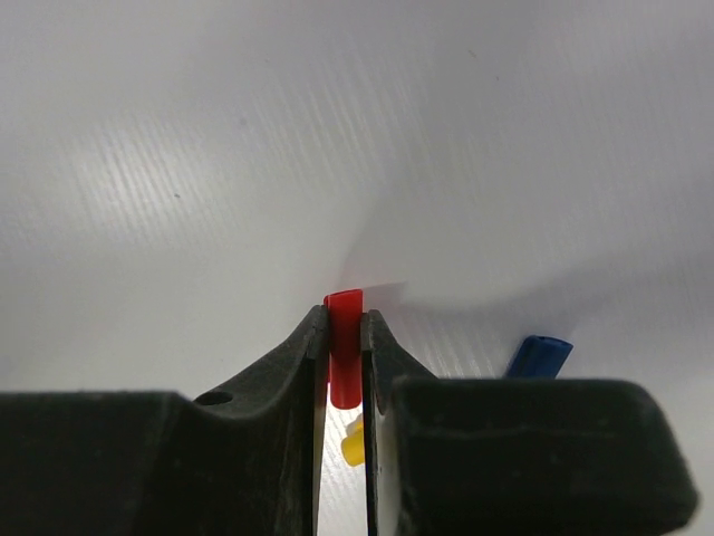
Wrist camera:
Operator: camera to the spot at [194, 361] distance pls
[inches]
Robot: Depth: 6.9 inches.
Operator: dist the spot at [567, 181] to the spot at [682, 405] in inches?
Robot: Just about 3.6 inches.
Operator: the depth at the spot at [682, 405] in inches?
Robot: Roughly 6.1 inches from the viewpoint.
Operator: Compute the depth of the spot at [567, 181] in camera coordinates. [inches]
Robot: Around 5.8 inches.
